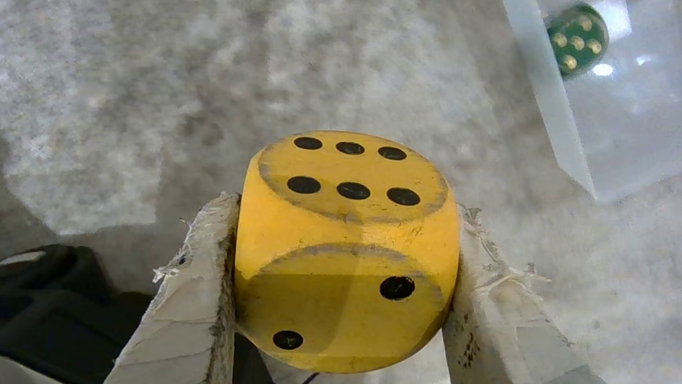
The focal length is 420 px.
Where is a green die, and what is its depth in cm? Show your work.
Position in the image: (578, 33)
Endpoints: (553, 48), (606, 29)
Apparent size = sqrt((606 - 553)^2 + (48 - 29)^2) = 56 px
True size ≈ 4.7 cm
Depth = focal length * true size / apparent size = 420 * 4.7 / 56 = 35.2 cm
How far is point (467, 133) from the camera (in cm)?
43.8
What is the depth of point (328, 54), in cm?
41.5
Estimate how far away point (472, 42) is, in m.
0.405
